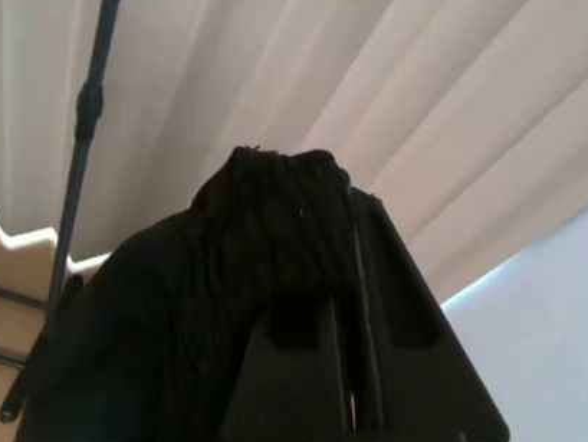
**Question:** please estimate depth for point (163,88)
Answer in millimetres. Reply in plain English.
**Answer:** Depth: 989 mm.

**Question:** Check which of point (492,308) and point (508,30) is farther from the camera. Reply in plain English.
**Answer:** Point (492,308) is further.

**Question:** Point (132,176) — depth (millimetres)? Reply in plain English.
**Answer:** Its depth is about 1191 mm.

